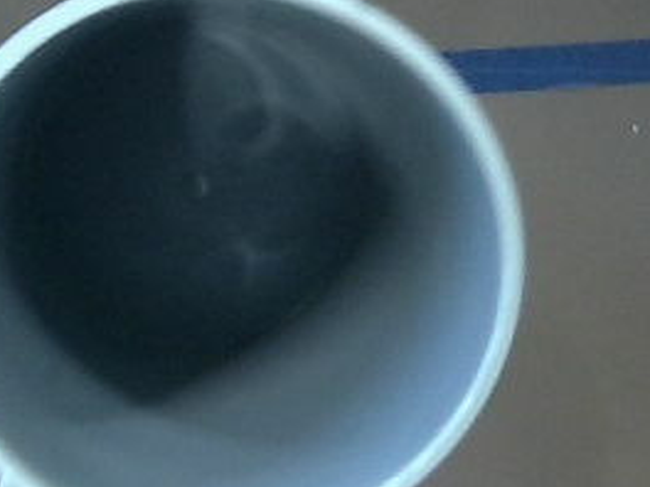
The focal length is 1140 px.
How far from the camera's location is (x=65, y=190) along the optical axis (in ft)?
0.79

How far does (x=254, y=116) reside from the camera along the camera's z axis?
246 mm

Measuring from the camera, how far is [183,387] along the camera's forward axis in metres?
0.24

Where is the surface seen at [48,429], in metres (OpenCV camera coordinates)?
(-0.045, 0.030, 0.186)

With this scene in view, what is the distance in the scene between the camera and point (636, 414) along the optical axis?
271 millimetres

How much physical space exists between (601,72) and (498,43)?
0.080 feet

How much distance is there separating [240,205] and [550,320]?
75mm

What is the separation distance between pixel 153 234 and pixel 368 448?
3.32 inches

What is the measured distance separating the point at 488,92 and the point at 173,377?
3.64 inches

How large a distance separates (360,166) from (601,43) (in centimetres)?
6.1

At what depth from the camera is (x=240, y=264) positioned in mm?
250

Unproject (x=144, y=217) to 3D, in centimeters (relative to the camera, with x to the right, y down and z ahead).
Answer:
(-3.9, -0.6, 24.5)

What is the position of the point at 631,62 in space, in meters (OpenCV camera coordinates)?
(0.068, -0.040, 0.257)

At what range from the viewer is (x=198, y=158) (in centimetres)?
24.5

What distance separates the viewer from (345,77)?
247 mm

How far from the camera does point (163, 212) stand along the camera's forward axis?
0.807ft

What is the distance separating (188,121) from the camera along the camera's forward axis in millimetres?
243

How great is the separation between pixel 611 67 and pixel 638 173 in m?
0.03
